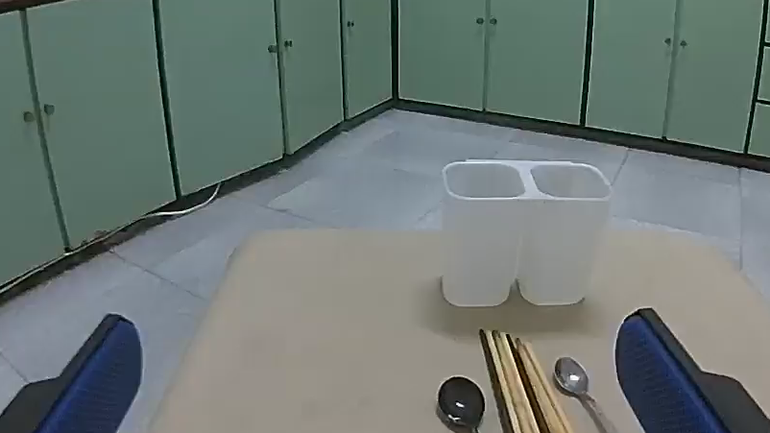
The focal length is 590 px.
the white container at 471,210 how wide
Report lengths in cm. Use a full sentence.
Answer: To fit around the white container at 471,210, the fingers should spread 7 centimetres.
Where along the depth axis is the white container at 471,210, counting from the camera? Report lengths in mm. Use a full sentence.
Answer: Measured from the camera, the white container at 471,210 is 493 millimetres away.
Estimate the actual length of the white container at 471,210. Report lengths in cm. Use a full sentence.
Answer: The longest side of the white container at 471,210 is approximately 14 centimetres.
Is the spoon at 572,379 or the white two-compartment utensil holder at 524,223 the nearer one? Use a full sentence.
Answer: From the camera's viewpoint, the closer of the spoon at 572,379 and the white two-compartment utensil holder at 524,223 is the spoon.
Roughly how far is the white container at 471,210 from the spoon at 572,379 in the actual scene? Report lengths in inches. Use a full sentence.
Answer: The distance from the white container at 471,210 to the spoon at 572,379 is 7 inches.
